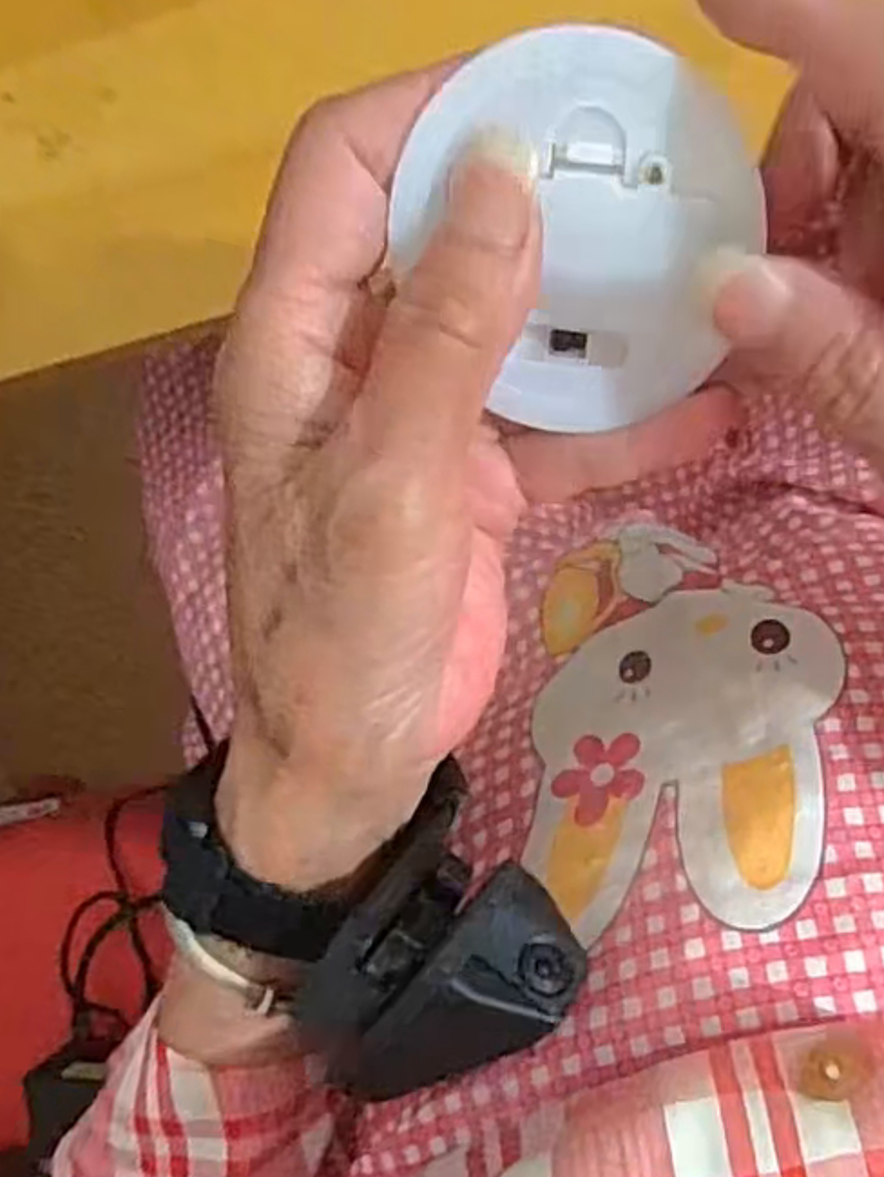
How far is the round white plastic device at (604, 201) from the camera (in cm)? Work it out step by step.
Edge pixels: (573, 24), (573, 436)
Actual span ~ 7.8 cm
Span in the image = 436 - 24 = 412 px
Focal length ~ 1040 px
Distance = focal length * actual span / span in the image = 1040 * 7.8 / 412 = 19.7 cm
